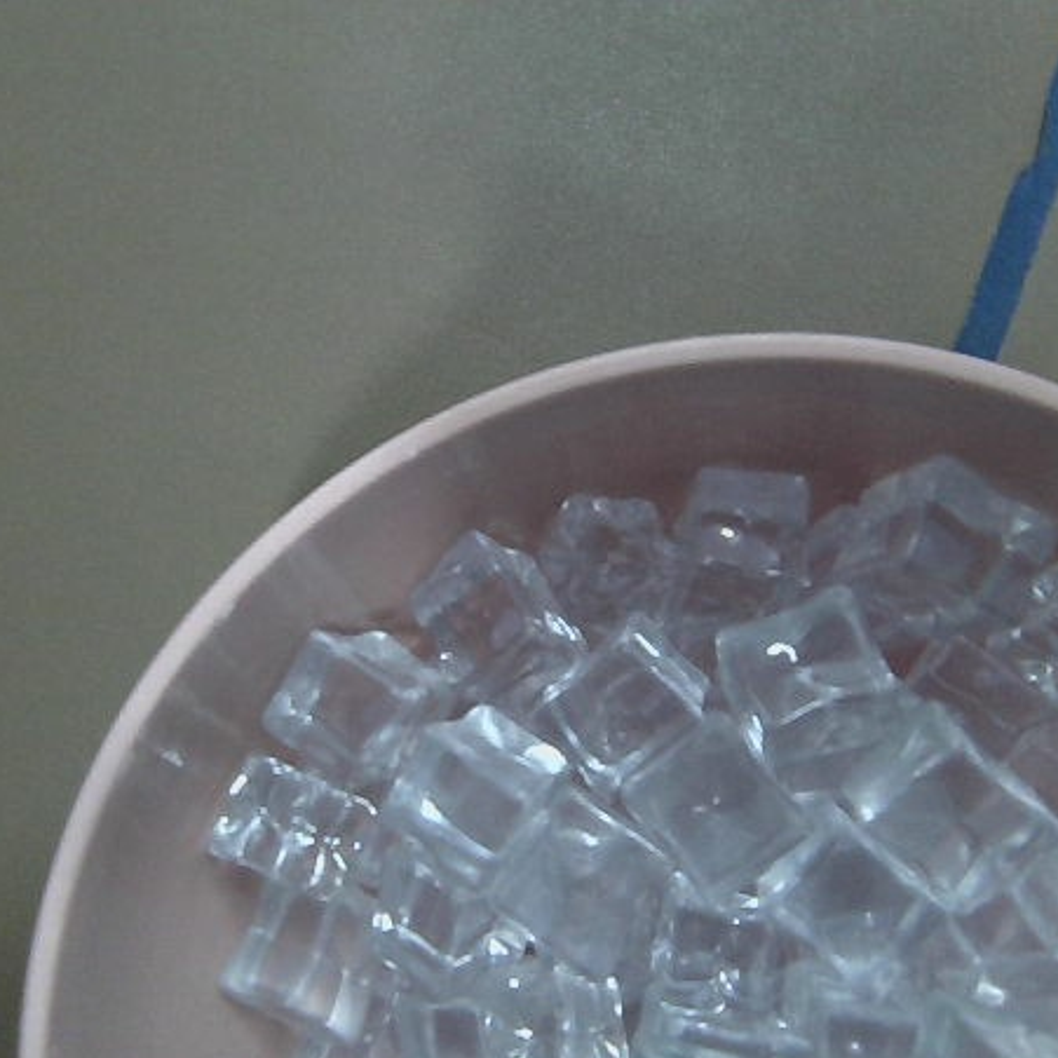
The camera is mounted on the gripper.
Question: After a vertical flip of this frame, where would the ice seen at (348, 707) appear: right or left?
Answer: left

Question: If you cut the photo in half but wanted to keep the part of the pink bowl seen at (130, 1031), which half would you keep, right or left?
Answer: left

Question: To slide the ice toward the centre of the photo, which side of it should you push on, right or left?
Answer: left

